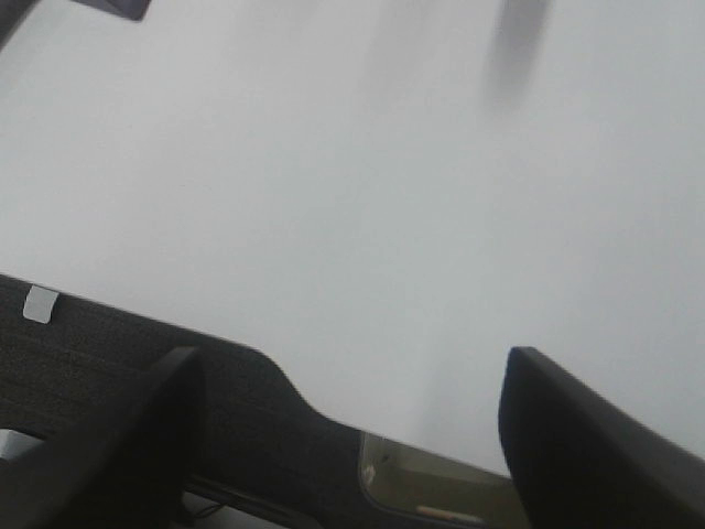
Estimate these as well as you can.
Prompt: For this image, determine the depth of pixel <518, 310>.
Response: 32.6 centimetres.

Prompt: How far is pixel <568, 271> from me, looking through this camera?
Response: 33.1 centimetres.

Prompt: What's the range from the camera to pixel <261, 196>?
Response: 35.9 centimetres.

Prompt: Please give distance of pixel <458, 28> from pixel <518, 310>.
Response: 20.1 centimetres.

